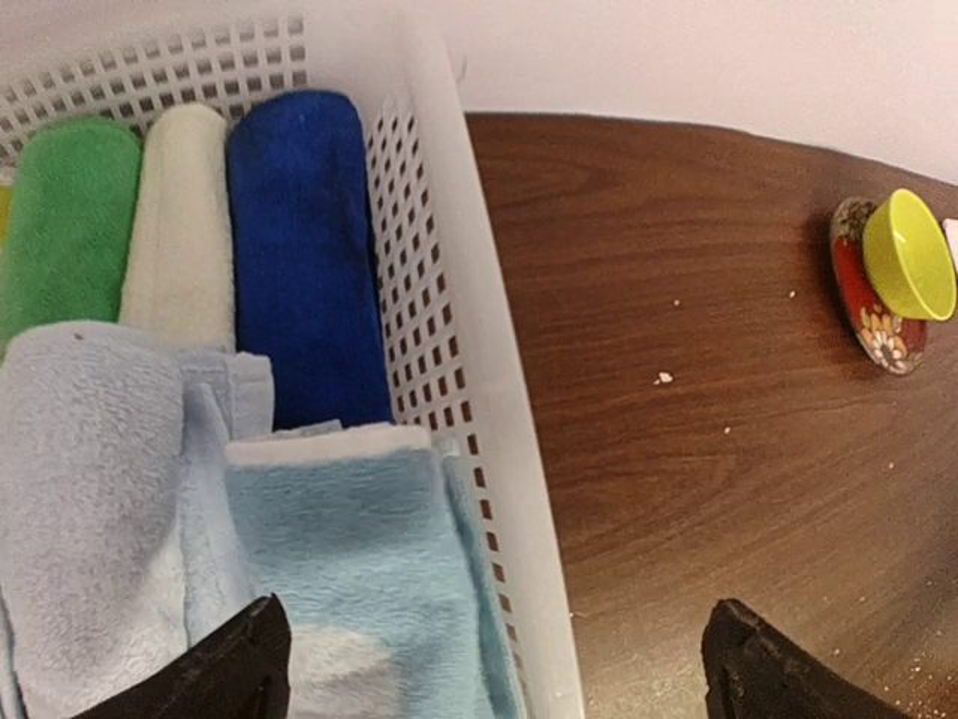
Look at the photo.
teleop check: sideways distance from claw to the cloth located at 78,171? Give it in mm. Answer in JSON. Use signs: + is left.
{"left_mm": 166}
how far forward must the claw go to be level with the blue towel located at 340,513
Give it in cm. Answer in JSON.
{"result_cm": 2.6}
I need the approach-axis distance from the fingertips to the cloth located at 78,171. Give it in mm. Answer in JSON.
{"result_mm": 97}
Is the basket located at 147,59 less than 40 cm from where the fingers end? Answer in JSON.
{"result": true}
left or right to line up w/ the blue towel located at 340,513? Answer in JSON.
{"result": "left"}
